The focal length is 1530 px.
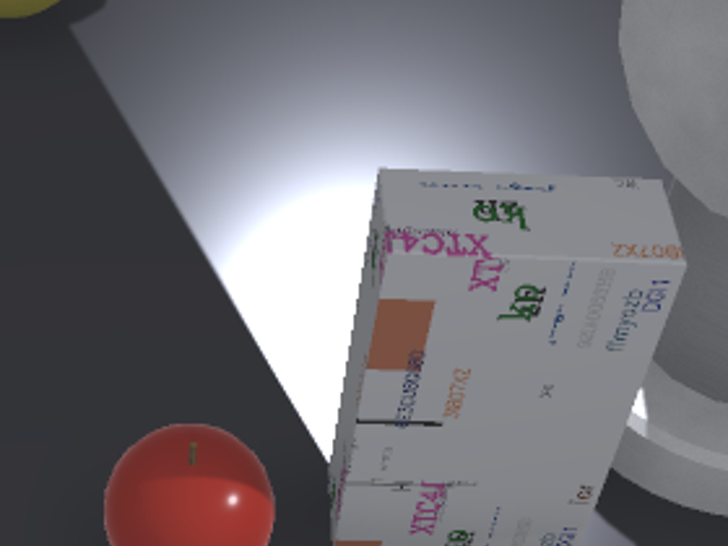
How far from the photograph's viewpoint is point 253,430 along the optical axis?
2.008ft

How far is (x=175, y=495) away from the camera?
0.521 metres

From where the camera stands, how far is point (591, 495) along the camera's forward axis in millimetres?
558

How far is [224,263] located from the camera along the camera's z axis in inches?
26.46

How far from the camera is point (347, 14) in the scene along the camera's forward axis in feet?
2.644

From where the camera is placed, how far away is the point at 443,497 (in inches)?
21.85

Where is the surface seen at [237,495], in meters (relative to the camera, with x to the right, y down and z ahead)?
(-0.043, 0.076, 0.528)

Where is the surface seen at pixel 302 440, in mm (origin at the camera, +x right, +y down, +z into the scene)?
(-24, 66, 612)

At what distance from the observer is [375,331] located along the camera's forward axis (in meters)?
0.487

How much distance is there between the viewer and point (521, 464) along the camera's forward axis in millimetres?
542

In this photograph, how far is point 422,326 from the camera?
48.6 centimetres

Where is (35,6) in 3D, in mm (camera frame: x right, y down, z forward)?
(-164, -133, 749)
